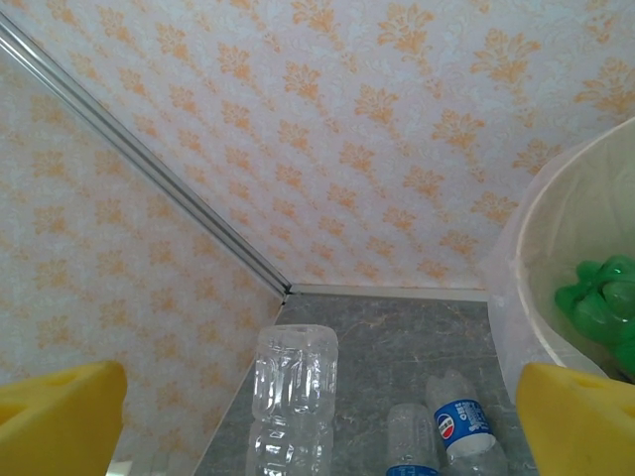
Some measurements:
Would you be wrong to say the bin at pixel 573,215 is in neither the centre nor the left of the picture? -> No.
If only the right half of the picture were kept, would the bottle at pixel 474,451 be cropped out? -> No.
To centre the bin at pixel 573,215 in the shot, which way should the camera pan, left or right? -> Right.
